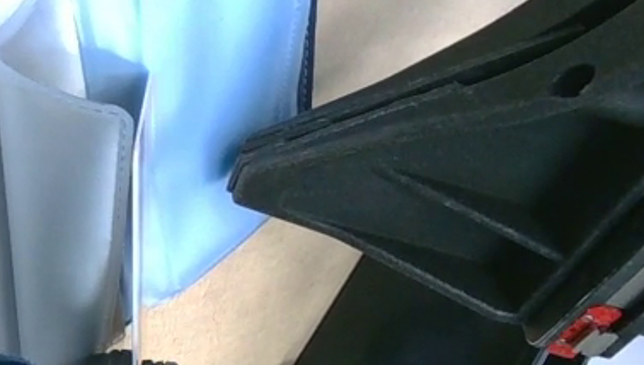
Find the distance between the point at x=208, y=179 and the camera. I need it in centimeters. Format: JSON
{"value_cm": 19}

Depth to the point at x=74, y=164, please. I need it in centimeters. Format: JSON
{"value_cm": 13}

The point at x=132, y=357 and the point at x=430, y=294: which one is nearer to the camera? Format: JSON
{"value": "point at x=132, y=357"}

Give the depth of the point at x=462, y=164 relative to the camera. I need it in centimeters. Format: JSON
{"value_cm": 18}

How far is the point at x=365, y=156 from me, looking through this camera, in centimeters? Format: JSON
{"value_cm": 18}

